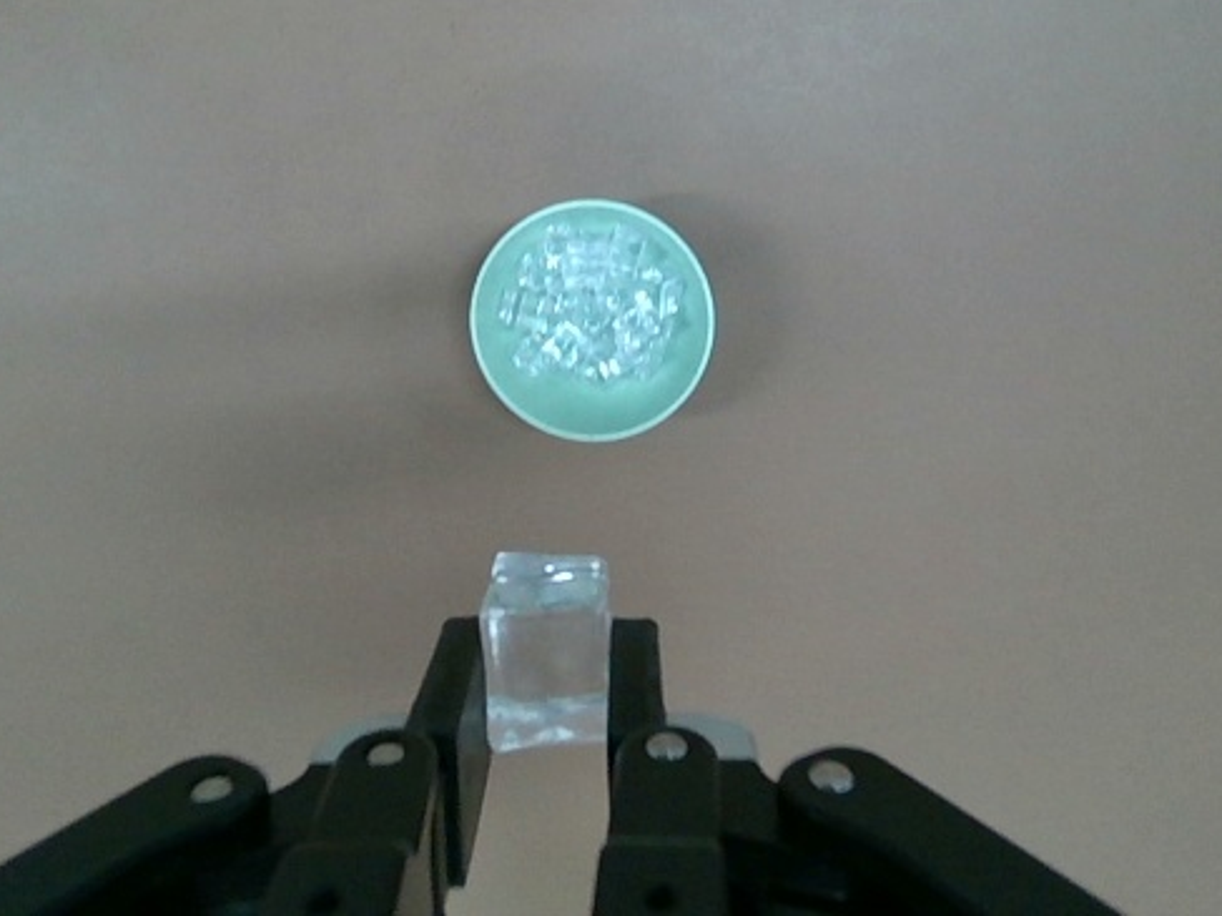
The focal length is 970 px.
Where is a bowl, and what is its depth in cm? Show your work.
Location: (671, 392)
Endpoints: (470, 319), (716, 319)
Size in the image = 716 - 470 = 246 px
True size ~ 14.3 cm
Distance = focal length * true size / size in the image = 970 * 14.3 / 246 = 56.4 cm
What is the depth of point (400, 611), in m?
0.63
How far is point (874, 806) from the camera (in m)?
0.10
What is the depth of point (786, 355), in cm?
58.5
